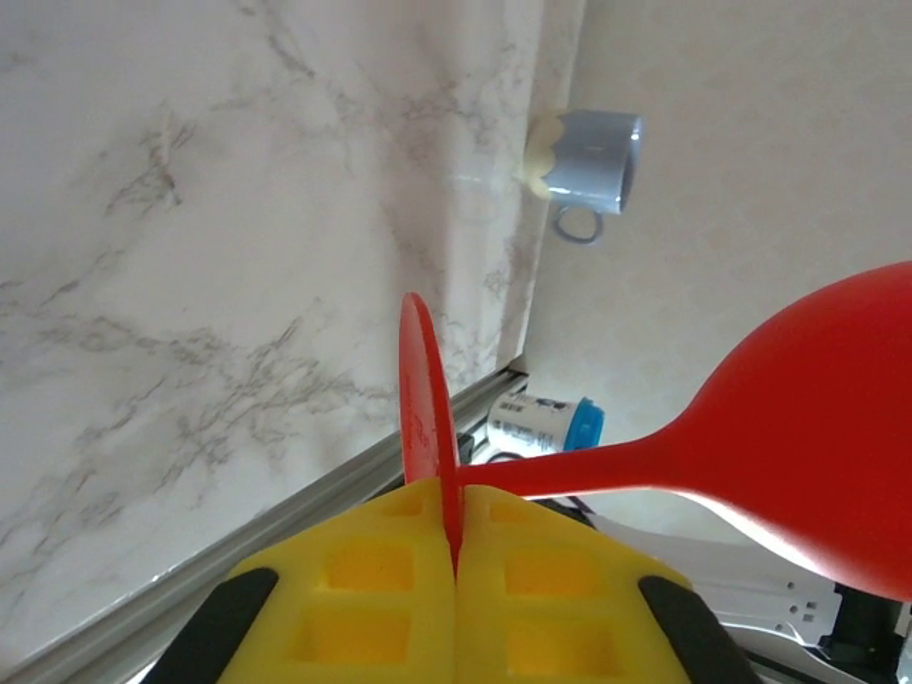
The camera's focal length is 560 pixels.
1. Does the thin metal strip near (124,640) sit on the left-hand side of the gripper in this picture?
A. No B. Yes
B. Yes
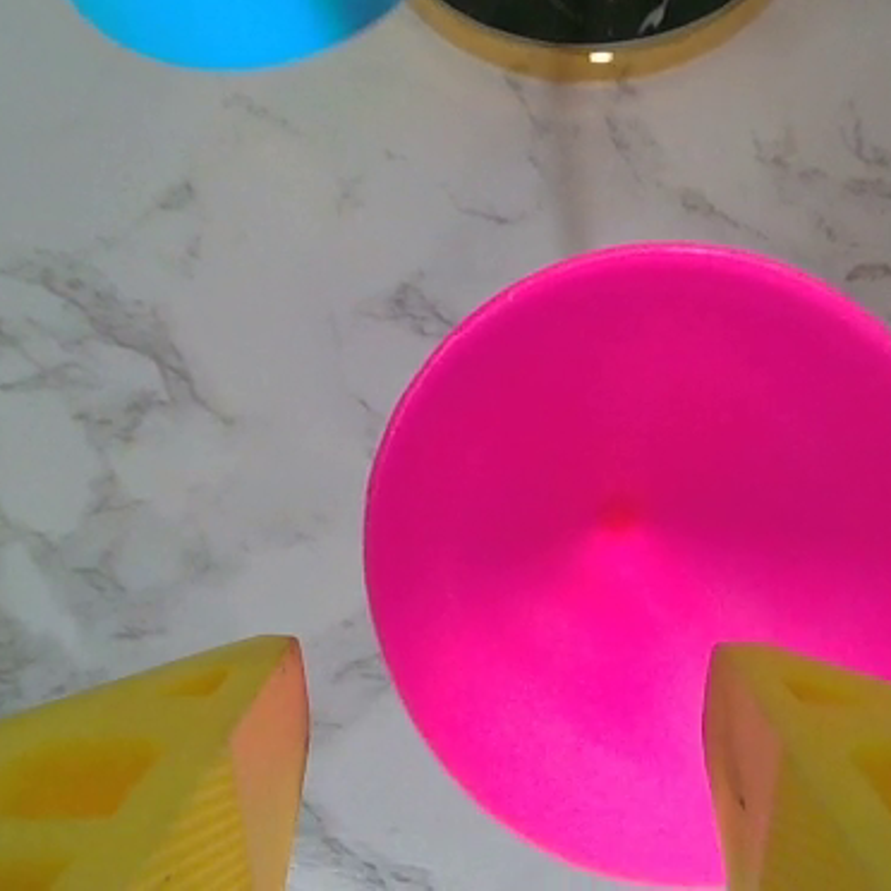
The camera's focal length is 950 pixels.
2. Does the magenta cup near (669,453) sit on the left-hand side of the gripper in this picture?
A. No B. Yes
A. No
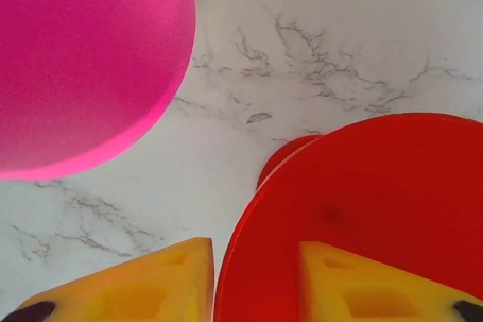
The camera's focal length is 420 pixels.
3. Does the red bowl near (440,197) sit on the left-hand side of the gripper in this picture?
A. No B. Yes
A. No
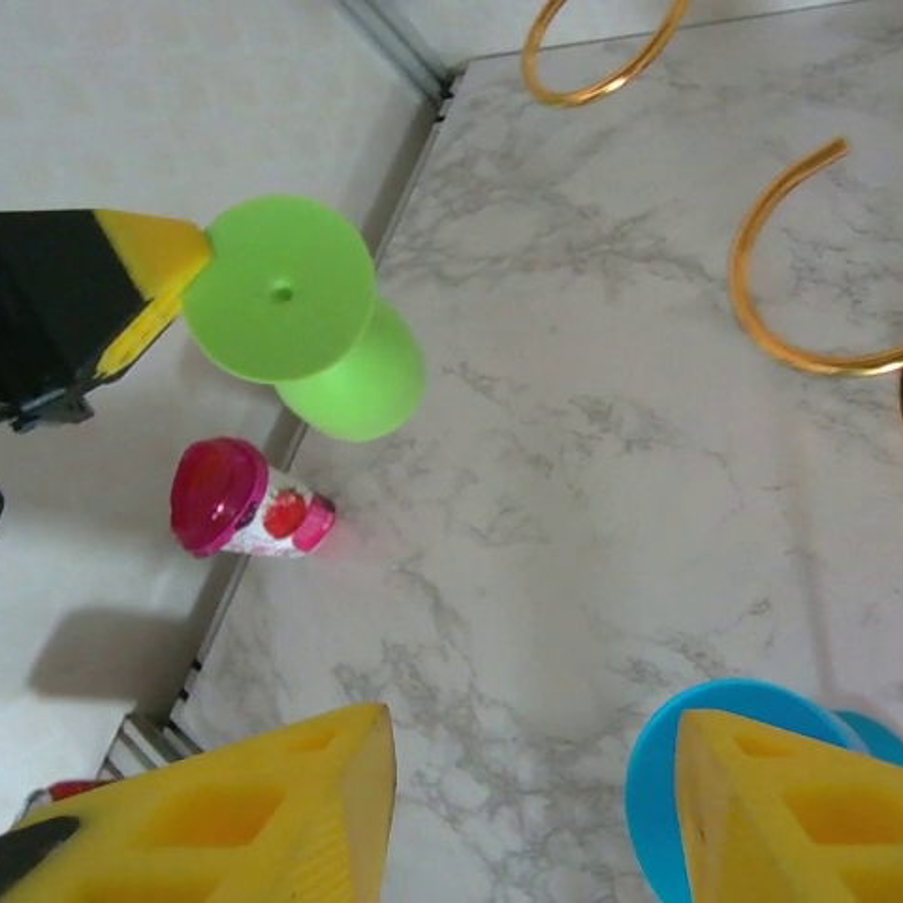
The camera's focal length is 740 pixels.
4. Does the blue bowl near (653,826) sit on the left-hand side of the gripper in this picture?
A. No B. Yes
A. No
